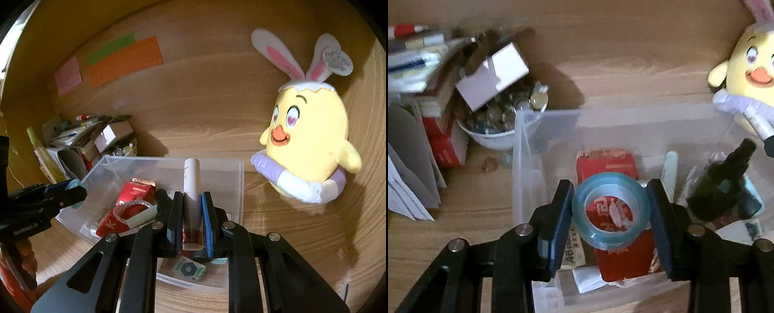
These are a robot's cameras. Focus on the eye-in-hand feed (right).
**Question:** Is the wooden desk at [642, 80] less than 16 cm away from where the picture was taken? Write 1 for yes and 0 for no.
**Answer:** 0

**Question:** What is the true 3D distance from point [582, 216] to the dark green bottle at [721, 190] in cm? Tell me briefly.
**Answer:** The Euclidean distance from point [582, 216] to the dark green bottle at [721, 190] measures 13.8 cm.

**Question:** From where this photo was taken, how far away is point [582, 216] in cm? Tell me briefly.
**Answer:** The z-distance from the camera to point [582, 216] is 11.0 cm.

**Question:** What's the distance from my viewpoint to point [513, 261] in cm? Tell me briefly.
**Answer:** The camera sees point [513, 261] at a depth of 6.8 cm.

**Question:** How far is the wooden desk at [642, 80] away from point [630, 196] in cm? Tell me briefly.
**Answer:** The estimated distance from point [630, 196] to the wooden desk at [642, 80] is 26.4 cm.

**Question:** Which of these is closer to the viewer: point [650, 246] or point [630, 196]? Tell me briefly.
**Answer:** Of point [650, 246] and point [630, 196], the shallower in depth is point [630, 196].

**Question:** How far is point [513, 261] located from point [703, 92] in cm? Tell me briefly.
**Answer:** The distance from point [513, 261] to point [703, 92] is 41.8 cm.

